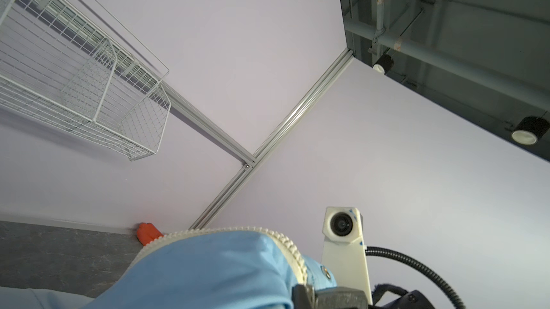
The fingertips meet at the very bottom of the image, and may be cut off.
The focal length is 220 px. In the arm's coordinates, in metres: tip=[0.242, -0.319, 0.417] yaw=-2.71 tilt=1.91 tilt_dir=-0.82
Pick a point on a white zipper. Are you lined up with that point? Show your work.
White zipper: pixel (280, 237)
Spot straight below the gripper: (279, 301)
Error right in the image: about -0.016 m
Error up in the image: about 0.006 m
Image right, in the arm's axes = (cos(yaw), sin(yaw)) = (cos(-2.71), sin(-2.71)) = (-0.908, -0.418)
Image up, in the arm's axes = (-sin(yaw), cos(yaw)) = (0.418, -0.908)
Move = error right * image right + error up * image up = -0.016 * (-0.908, -0.418) + 0.006 * (0.418, -0.908) = (0.017, 0.001) m
Goal = tip + move = (0.242, -0.319) + (0.017, 0.001) = (0.259, -0.318) m
Length of the move = sqrt(0.017^2 + 0.001^2) = 0.017 m
Lined up (within 0.02 m)? 0.017 < 0.02, so yes
